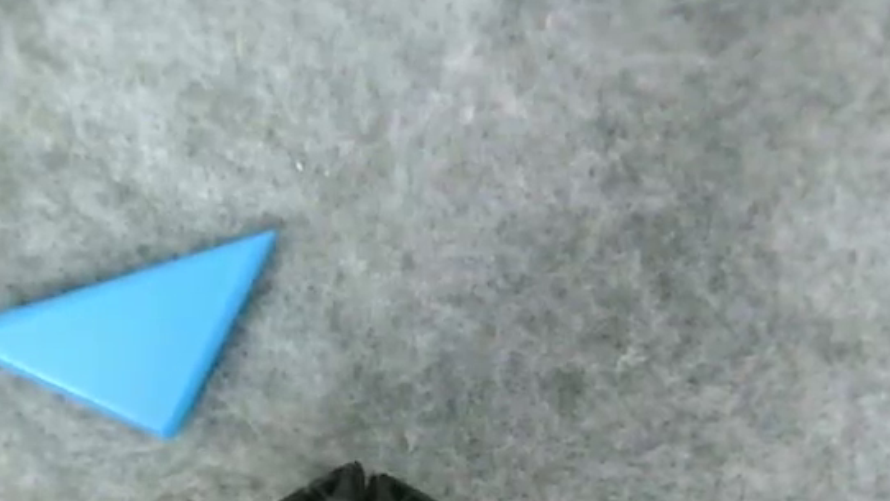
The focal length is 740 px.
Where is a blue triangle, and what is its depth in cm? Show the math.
Pixel: (130, 329)
Edge pixels: (108, 282), (155, 434)
Apparent size = sqrt((155 - 108)^2 + (434 - 282)^2) = 159 px
Actual size ≈ 2.3 cm
Distance = focal length * actual size / apparent size = 740 * 2.3 / 159 = 10.7 cm
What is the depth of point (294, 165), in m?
0.114
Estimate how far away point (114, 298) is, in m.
0.105
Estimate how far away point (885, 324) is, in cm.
12.7
